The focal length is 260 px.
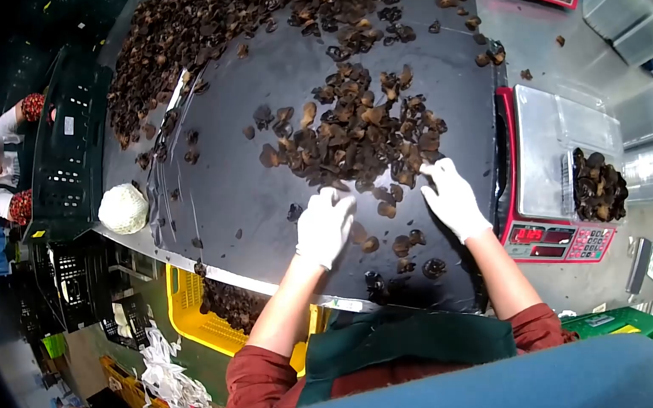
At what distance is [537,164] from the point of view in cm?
29.9

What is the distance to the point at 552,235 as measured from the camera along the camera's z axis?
1.065 ft

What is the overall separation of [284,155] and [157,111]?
42.5 cm

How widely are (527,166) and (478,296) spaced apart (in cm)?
25.7

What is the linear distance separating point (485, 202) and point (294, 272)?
352 mm

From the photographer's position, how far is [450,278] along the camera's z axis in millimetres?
418

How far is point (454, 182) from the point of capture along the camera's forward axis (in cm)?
37.0

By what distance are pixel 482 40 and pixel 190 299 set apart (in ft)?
4.082

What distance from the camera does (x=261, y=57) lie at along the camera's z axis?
0.500 m

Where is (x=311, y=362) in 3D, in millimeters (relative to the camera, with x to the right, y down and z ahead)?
(-22, 176, 253)

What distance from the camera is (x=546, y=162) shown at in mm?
295

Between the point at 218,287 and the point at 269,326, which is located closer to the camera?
the point at 269,326

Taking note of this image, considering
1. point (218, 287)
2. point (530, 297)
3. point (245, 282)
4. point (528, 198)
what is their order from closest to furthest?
1. point (530, 297)
2. point (528, 198)
3. point (245, 282)
4. point (218, 287)

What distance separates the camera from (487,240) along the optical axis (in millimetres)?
327

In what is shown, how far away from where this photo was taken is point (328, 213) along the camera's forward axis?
40.6cm

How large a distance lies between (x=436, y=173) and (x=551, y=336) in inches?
11.87

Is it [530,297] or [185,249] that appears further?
[185,249]

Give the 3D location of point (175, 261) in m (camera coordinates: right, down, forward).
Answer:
(-0.365, 0.132, 0.537)

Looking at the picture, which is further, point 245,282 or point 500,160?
point 245,282

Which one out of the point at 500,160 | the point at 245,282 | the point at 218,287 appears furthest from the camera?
the point at 218,287

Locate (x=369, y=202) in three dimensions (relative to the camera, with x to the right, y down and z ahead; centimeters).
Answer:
(7.5, -0.3, 44.7)

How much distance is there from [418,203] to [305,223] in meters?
0.198

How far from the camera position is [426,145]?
431 mm
